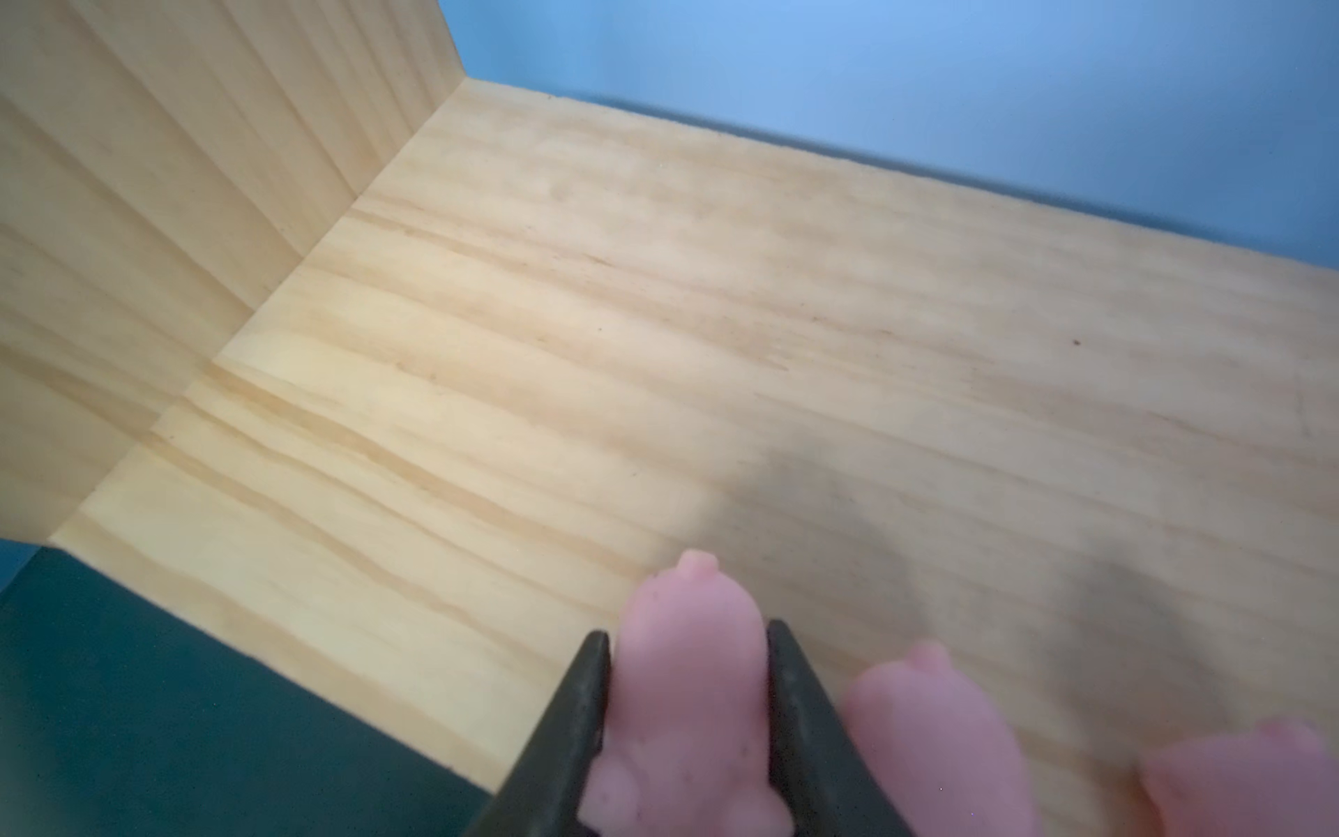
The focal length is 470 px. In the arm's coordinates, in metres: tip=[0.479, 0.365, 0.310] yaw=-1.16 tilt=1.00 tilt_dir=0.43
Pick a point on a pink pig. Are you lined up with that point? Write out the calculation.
Pink pig: pixel (689, 696)
Spot straight below the gripper: (668, 652)
Error right in the image ≈ 0.005 m
Error up in the image ≈ -0.006 m
Image right, in the arm's axes = (cos(yaw), sin(yaw)) = (cos(-1.16), sin(-1.16)) = (0.399, -0.917)
Image up, in the arm's axes = (-sin(yaw), cos(yaw)) = (0.917, 0.399)
Move = error right * image right + error up * image up = 0.005 * (0.399, -0.917) + (-0.006) * (0.917, 0.399) = (-0.004, -0.007) m
Goal = tip + move = (0.479, 0.365) + (-0.004, -0.007) = (0.475, 0.358) m
Distance to move = sqrt((-0.004)^2 + (-0.007)^2) = 0.008 m
Lined up (within 0.02 m)? 0.008 < 0.02, so yes
